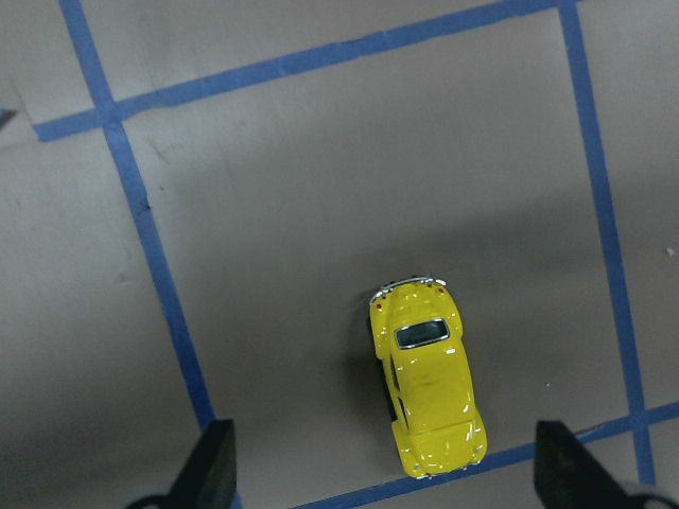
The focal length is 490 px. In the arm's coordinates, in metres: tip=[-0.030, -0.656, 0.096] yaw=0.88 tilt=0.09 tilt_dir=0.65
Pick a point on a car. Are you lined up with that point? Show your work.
Car: at (416, 323)
Going straight down, the gripper lands at: (348, 332)
Offset right in the picture ~ 0.032 m
Offset up in the picture ~ 0.012 m
Picture right, in the arm's axes = (cos(yaw), sin(yaw)) = (cos(0.88), sin(0.88)) = (0.637, 0.771)
Picture up, in the arm's axes = (-sin(yaw), cos(yaw)) = (-0.771, 0.637)
Move = offset right * picture right + offset up * picture up = 0.032 * (0.637, 0.771) + 0.012 * (-0.771, 0.637) = (0.011, 0.032) m
Goal = tip + move = (-0.030, -0.656) + (0.011, 0.032) = (-0.019, -0.624) m
Distance to move = sqrt(0.011**2 + 0.032**2) = 0.034 m
Lined up (within 0.02 m)? 0.034 >= 0.02, so no
